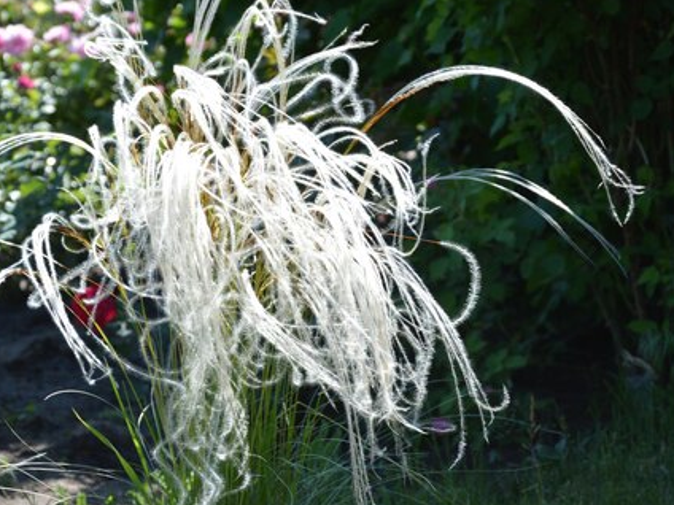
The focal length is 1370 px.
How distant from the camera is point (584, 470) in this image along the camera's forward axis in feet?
11.2

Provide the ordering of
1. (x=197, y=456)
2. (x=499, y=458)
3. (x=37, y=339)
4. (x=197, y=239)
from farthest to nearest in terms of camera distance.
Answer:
(x=37, y=339)
(x=499, y=458)
(x=197, y=456)
(x=197, y=239)

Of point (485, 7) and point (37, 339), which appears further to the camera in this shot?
point (37, 339)

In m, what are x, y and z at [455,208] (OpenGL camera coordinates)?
(0.33, 0.12, -3.87)

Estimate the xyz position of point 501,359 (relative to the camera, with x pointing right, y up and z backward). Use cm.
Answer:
(45, -29, -377)

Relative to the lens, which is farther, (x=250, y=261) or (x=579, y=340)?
(x=579, y=340)

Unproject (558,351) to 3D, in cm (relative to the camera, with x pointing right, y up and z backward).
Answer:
(70, -31, -435)

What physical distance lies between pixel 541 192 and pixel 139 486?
35.5 inches

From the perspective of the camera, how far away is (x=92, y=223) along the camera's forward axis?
7.20ft

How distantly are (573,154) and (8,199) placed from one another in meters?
1.62

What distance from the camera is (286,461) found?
2.42 meters

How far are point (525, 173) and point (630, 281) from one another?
428 millimetres

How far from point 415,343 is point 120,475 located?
1616 millimetres

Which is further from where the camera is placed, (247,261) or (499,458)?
(499,458)

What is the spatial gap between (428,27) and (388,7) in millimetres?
541

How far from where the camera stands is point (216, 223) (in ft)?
7.49

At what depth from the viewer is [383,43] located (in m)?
4.55

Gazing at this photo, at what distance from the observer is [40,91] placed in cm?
550

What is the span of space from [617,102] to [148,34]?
197 centimetres

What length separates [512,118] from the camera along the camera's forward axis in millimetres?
3768

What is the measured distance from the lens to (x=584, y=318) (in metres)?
4.35

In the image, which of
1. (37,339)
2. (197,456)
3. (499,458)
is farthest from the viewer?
(37,339)

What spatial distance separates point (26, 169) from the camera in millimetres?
4668
